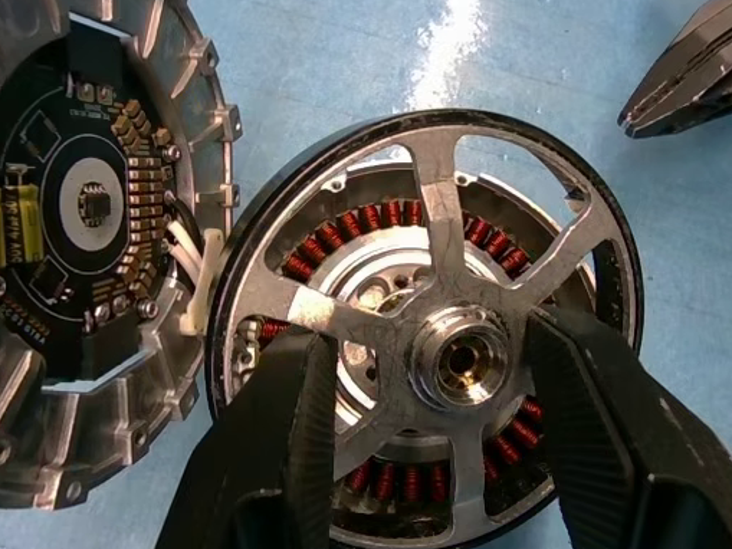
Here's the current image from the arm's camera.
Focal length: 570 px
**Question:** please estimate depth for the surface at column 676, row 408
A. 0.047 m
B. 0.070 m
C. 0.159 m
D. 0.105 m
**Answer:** B

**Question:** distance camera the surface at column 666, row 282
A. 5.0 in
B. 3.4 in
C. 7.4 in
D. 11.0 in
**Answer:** C

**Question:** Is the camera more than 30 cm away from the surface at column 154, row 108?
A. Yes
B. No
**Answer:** B

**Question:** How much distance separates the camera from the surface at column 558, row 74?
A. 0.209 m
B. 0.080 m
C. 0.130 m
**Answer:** A

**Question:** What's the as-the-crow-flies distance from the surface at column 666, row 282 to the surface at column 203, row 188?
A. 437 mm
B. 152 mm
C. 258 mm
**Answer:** B

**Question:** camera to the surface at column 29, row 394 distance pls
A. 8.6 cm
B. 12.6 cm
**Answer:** A

